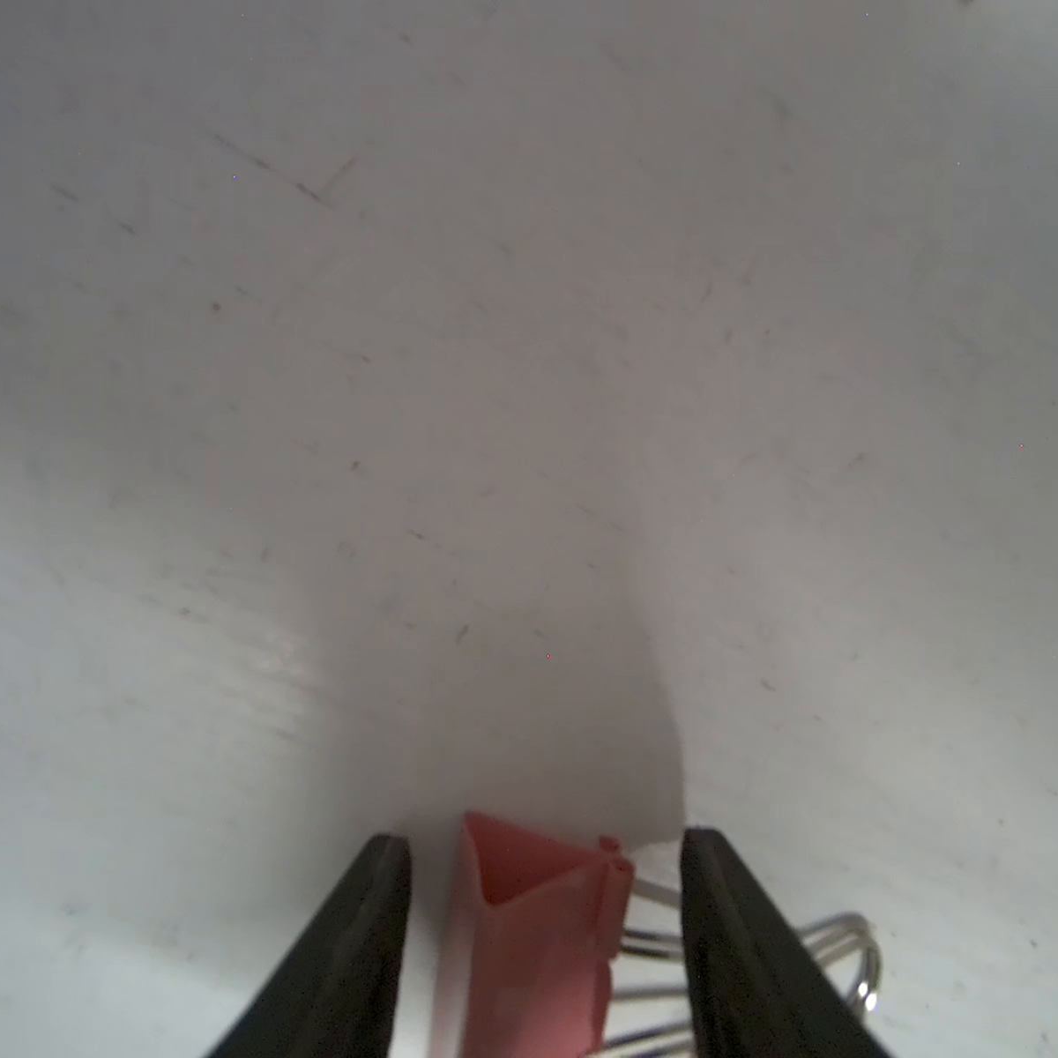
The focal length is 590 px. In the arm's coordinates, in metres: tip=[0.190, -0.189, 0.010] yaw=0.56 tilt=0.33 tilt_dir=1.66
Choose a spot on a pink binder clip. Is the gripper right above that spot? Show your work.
Pink binder clip: pixel (537, 909)
Spot straight below the gripper: (548, 852)
Error right in the picture ~ -0.002 m
Error up in the picture ~ -0.002 m
Picture right, in the arm's axes = (cos(yaw), sin(yaw)) = (cos(0.56), sin(0.56)) = (0.847, 0.531)
Picture up, in the arm's axes = (-sin(yaw), cos(yaw)) = (-0.531, 0.847)
Move = error right * picture right + error up * picture up = -0.002 * (0.847, 0.531) + (-0.002) * (-0.531, 0.847) = (-0.001, -0.003) m
Target = tip + move = (0.190, -0.189) + (-0.001, -0.003) = (0.189, -0.192) m
Distance to move = sqrt((-0.001)**2 + (-0.003)**2) = 0.003 m
Lined up (within 0.02 m)? 0.003 < 0.02, so yes
